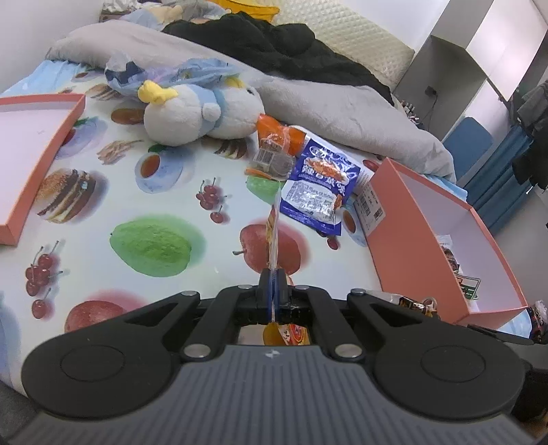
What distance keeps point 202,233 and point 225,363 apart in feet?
0.837

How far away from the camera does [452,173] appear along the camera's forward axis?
879mm

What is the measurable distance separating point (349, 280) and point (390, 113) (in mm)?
764

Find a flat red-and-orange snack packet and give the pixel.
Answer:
(273, 236)

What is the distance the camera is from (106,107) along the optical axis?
0.382 meters

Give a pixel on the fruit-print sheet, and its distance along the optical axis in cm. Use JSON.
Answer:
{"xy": [154, 191], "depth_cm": 31.0}

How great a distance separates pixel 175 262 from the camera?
25.5 centimetres

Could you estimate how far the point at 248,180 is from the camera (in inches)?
15.94

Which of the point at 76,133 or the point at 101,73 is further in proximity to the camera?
the point at 101,73

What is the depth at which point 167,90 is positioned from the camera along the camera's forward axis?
31.6cm

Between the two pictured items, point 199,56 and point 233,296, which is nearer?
point 233,296

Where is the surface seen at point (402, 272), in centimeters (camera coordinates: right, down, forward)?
(18.2, 8.1, 32.2)

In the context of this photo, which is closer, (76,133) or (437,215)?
(76,133)

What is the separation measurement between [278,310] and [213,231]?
0.728 feet

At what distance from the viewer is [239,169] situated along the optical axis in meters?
0.414

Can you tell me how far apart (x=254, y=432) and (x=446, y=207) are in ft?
2.074

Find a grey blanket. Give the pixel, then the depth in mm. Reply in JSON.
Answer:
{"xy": [342, 106], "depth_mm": 675}

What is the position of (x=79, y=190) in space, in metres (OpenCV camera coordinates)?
(-0.243, -0.030, 0.253)

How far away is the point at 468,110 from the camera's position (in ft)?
4.865

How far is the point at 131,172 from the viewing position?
0.312 meters
